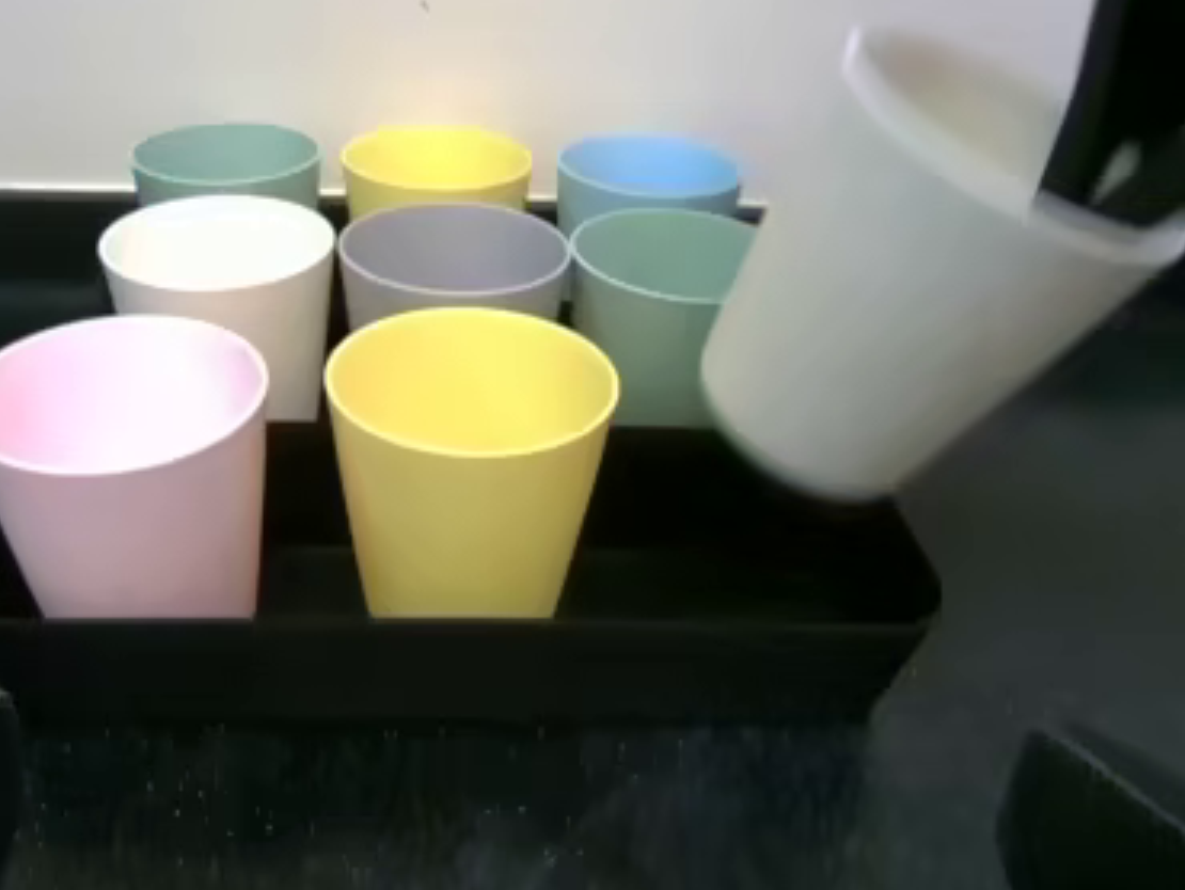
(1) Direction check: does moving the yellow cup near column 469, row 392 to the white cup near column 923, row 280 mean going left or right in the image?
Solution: Right
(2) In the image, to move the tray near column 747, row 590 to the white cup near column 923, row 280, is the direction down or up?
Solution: Up
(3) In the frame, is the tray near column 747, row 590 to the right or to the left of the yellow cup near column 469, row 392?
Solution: Right
